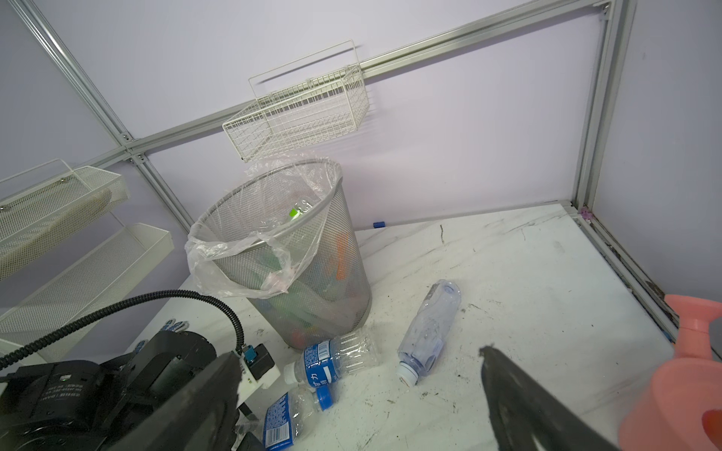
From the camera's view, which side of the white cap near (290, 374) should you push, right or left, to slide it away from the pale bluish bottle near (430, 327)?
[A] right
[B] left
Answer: A
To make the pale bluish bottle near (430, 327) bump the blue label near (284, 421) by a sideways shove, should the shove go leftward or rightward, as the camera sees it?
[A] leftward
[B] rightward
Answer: A
